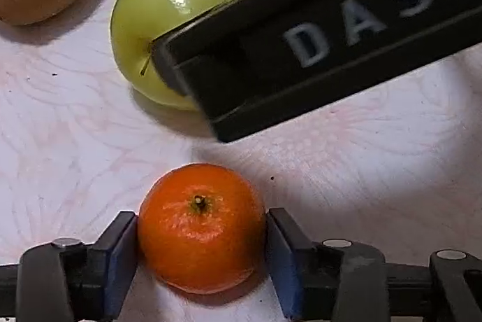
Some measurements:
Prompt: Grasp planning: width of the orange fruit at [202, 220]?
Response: about 34mm

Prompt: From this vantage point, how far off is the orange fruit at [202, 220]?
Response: about 133mm

